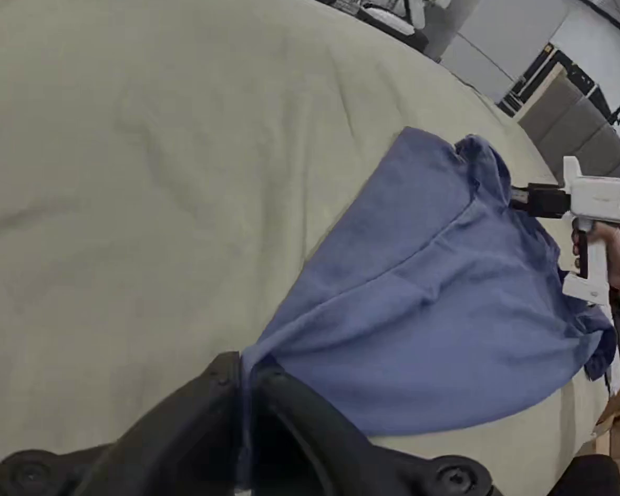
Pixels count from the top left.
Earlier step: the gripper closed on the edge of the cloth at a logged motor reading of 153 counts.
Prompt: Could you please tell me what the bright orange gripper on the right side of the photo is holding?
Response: It's white and black, not orange, and it's holding the cloth.

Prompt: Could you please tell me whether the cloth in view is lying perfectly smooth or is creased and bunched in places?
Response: The cloth is creased and bunched up in places, especially towards its right side.

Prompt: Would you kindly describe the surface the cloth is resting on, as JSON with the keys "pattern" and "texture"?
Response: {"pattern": "plain", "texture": "fabric with soft wrinkles"}

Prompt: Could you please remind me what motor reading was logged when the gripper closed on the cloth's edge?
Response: 153 counts

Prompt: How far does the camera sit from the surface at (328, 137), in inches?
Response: 11.1 inches

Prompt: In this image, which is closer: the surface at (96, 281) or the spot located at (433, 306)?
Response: the surface at (96, 281)

